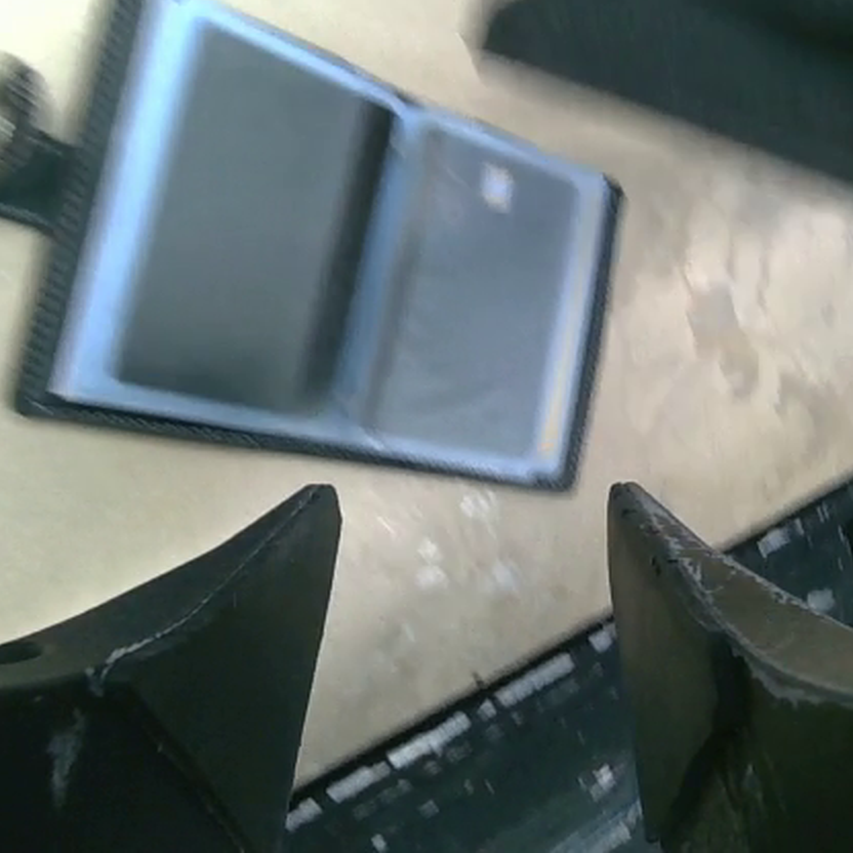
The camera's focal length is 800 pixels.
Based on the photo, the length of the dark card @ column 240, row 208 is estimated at 8 centimeters.
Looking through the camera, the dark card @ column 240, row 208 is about 19 centimeters away.
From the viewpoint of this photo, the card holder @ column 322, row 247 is 20 centimeters away.
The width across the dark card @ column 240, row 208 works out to 5 centimeters.
